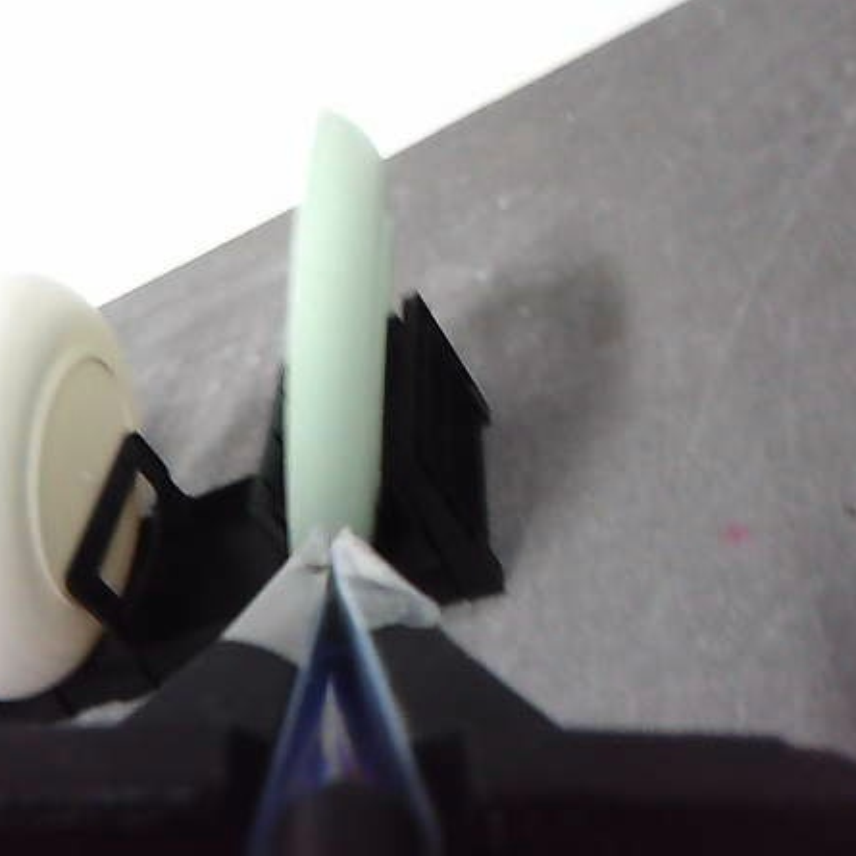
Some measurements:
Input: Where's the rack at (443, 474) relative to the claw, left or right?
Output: Going by the photo, right.
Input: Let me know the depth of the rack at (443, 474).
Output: Approximately 345 millimeters.
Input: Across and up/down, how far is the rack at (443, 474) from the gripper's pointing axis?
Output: You'd move 45 millimeters to the right and 83 millimeters down.
